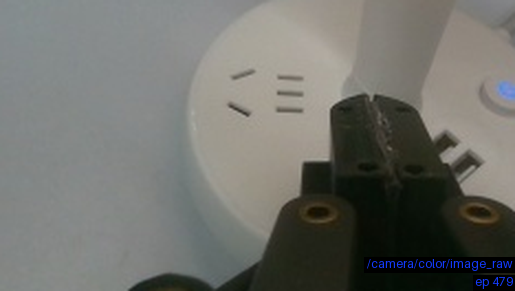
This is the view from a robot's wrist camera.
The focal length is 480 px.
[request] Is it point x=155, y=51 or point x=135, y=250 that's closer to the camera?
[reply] point x=135, y=250
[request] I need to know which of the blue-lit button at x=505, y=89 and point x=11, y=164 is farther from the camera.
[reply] point x=11, y=164
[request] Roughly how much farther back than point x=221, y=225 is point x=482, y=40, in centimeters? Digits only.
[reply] 3
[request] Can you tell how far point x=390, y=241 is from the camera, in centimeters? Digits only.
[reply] 8
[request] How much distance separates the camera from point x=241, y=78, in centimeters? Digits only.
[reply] 15
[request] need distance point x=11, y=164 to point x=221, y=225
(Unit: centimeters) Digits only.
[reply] 8
